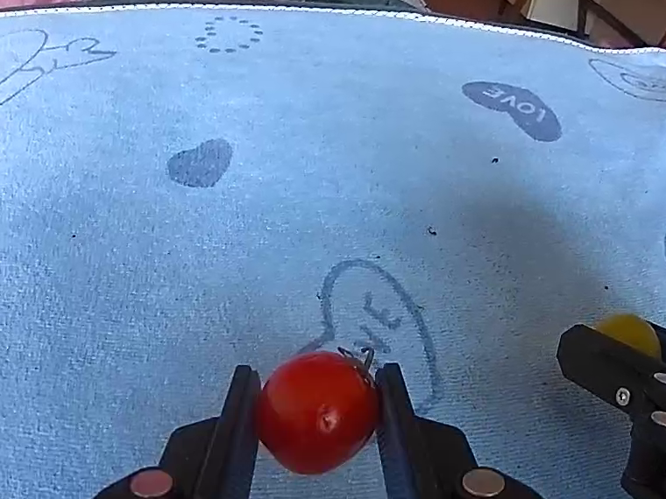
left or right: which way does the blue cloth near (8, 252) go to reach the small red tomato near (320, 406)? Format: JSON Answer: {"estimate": "right"}
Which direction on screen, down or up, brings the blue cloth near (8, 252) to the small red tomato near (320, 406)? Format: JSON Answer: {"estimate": "down"}
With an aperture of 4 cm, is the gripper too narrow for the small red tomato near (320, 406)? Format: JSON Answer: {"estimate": false}
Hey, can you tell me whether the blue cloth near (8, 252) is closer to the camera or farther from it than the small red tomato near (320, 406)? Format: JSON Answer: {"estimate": "farther"}
